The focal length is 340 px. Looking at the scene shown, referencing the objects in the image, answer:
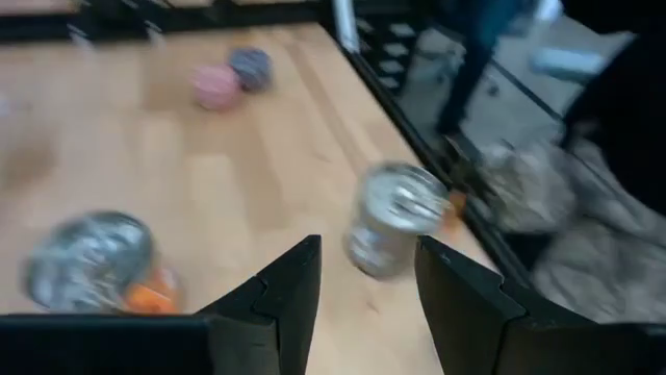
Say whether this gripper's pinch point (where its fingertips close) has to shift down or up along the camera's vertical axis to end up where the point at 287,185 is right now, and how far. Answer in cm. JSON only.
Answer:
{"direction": "up", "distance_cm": 2.6}

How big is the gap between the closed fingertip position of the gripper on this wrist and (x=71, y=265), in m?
0.223

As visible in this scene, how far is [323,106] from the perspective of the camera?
1.664ft

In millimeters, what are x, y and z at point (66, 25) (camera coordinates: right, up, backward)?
(-431, 265, -533)

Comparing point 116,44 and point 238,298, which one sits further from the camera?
point 116,44

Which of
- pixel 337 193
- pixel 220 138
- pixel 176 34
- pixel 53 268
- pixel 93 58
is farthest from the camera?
pixel 176 34

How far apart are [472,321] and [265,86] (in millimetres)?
509

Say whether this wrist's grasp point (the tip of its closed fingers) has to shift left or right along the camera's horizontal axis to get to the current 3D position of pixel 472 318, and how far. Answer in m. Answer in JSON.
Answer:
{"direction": "right", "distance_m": 0.018}

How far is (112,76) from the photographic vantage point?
0.493 metres

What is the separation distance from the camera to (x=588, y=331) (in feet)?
0.136

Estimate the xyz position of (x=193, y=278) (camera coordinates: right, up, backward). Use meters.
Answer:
(-0.136, -0.083, -0.319)

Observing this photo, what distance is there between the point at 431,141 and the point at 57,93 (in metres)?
0.521

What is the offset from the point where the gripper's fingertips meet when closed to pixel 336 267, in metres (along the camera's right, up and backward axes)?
(-0.010, -0.058, -0.235)

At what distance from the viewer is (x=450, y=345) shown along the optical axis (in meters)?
0.081

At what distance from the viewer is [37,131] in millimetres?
409

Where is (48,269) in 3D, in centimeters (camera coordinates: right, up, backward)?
(-19.1, -5.1, -22.1)

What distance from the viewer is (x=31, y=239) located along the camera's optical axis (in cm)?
32.3

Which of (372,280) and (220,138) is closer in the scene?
(372,280)

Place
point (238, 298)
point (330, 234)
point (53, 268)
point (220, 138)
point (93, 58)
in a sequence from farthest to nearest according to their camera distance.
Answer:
point (93, 58) → point (220, 138) → point (330, 234) → point (53, 268) → point (238, 298)

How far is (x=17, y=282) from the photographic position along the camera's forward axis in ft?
0.972

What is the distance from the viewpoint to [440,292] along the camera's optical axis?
0.085 m

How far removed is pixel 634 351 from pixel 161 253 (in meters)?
0.361

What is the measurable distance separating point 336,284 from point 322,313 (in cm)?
3.1

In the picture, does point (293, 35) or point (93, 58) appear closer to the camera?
point (93, 58)

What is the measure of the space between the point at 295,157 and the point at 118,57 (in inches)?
13.64

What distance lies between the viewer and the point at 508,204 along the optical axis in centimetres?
39.8

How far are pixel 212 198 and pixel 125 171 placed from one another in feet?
0.361
